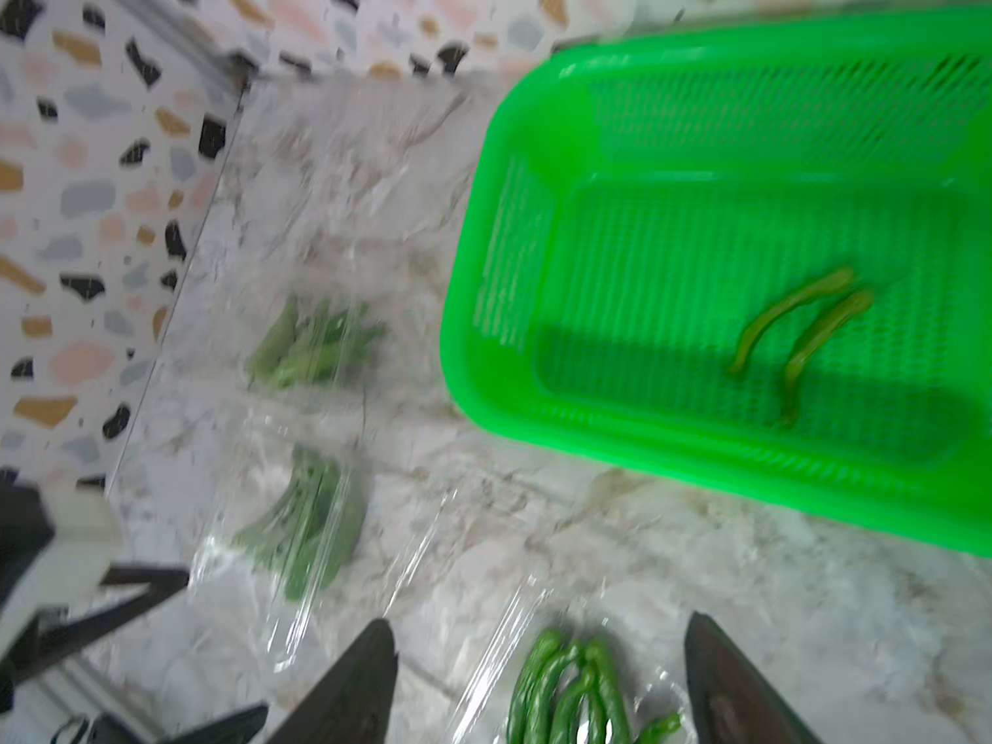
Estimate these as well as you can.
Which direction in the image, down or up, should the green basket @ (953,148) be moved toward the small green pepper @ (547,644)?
down
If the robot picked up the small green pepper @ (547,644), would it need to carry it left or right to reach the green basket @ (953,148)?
right
